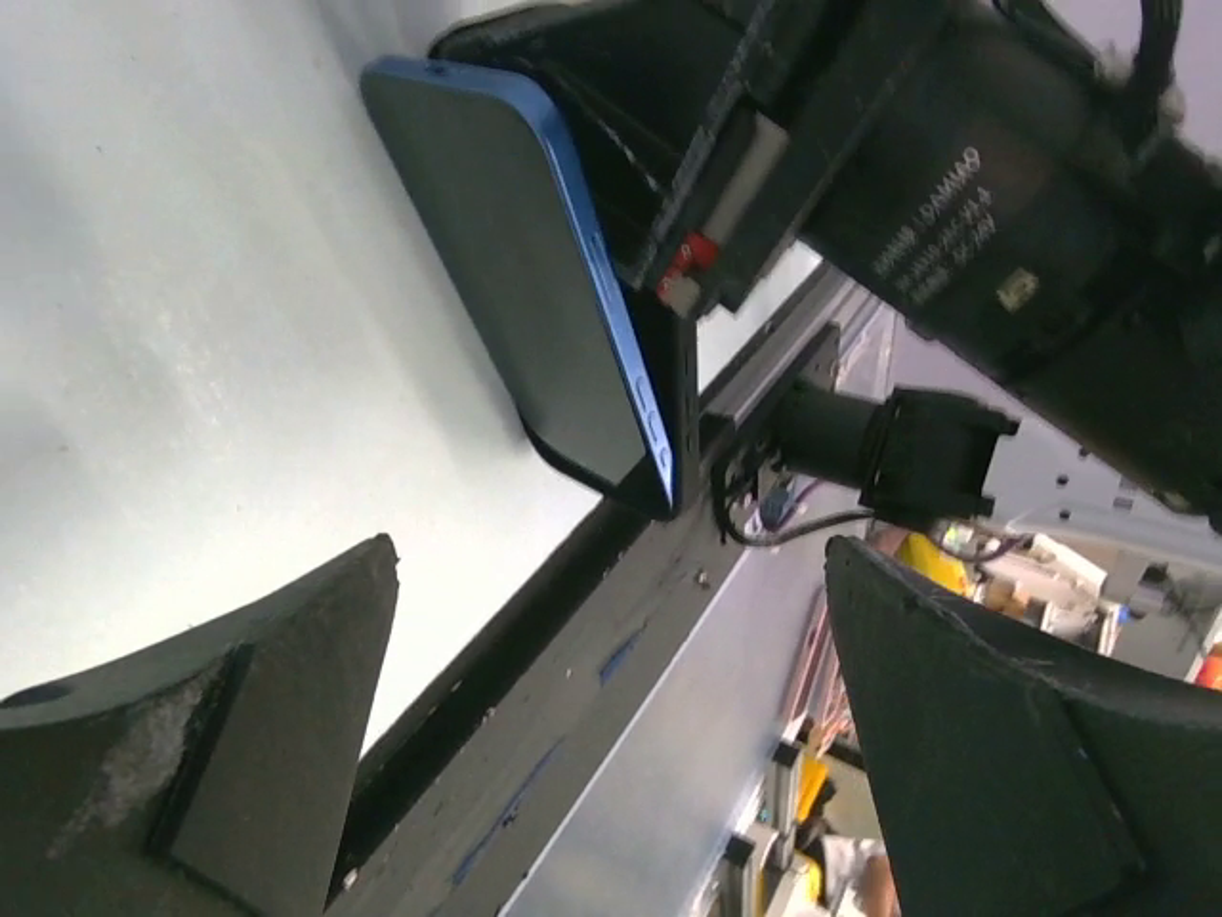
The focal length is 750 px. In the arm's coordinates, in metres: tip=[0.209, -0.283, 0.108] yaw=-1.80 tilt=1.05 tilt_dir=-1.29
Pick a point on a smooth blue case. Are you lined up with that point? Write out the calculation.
Smooth blue case: at (615, 335)
Going straight down, the gripper lands at: (295, 443)
Error right in the picture ≈ 0.048 m
Error up in the picture ≈ 0.029 m
Picture right, in the arm's axes = (cos(yaw), sin(yaw)) = (cos(-1.80), sin(-1.80)) = (-0.227, -0.974)
Picture up, in the arm's axes = (-sin(yaw), cos(yaw)) = (0.974, -0.227)
Move = error right · picture right + error up · picture up = 0.048 · (-0.227, -0.974) + 0.029 · (0.974, -0.227) = (0.017, -0.053) m
New position = tip + move = (0.209, -0.283) + (0.017, -0.053) = (0.226, -0.336) m
Distance to move = √(0.017² + (-0.053)²) = 0.056 m
Lined up (within 0.02 m)? 0.056 ≥ 0.02, so no
